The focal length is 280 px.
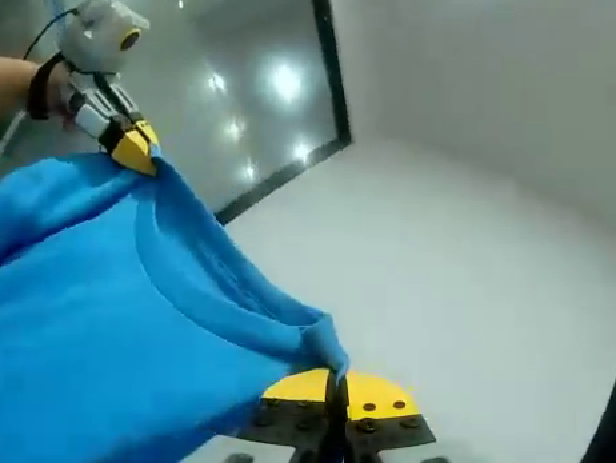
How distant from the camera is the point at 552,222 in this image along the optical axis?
0.786 metres

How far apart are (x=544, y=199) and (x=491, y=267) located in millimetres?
506

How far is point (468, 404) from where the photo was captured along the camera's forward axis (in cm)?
49.8

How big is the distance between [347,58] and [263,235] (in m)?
0.901

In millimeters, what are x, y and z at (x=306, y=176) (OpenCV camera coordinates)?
(-12, -259, 1321)

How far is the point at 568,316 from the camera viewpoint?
53.8 cm

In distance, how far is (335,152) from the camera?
4.657ft

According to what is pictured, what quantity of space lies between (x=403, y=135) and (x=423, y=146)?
0.114m

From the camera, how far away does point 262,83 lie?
1036 mm

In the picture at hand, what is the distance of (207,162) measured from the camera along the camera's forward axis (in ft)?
3.446

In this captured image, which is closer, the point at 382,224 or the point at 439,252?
the point at 439,252

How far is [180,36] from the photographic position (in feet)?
2.404

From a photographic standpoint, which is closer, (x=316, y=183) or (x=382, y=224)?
(x=382, y=224)

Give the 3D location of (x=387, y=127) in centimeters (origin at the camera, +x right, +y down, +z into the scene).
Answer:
(38.6, -52.7, 130.8)

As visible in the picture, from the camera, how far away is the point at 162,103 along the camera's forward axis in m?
0.823

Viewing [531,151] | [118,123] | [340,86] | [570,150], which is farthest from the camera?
[340,86]

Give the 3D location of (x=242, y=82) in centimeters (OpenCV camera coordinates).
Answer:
(-27.3, -58.4, 98.0)

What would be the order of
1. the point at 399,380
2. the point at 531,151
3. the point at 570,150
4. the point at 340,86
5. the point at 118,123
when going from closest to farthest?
the point at 118,123
the point at 399,380
the point at 570,150
the point at 531,151
the point at 340,86

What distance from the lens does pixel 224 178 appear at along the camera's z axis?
113.7cm

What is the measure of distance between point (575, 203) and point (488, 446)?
103.2cm

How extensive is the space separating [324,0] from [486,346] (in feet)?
4.762

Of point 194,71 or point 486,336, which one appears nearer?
point 486,336

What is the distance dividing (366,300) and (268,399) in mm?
746
